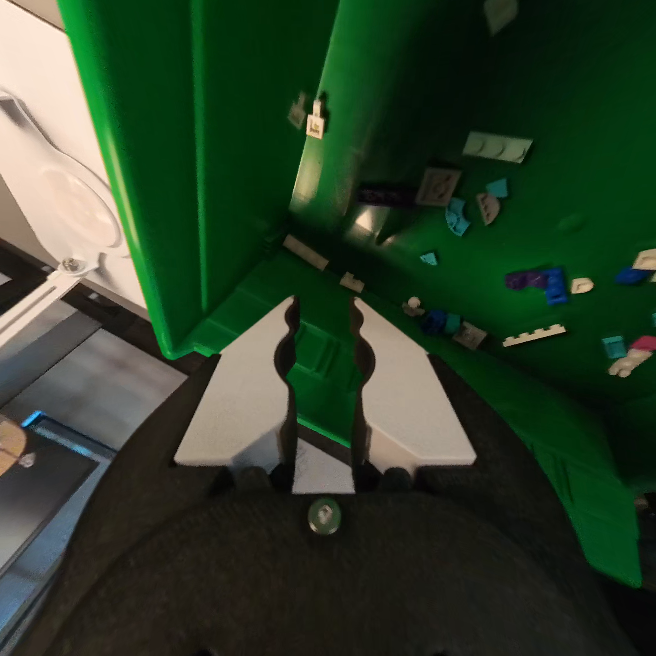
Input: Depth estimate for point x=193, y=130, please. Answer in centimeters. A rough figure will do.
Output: Roughly 8 centimeters.
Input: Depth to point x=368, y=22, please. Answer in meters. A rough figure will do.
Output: Somewhere near 0.10 meters.
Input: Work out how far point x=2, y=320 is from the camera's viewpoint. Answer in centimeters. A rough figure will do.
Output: 22 centimeters from the camera.
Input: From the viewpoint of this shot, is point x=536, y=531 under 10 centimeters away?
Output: Yes
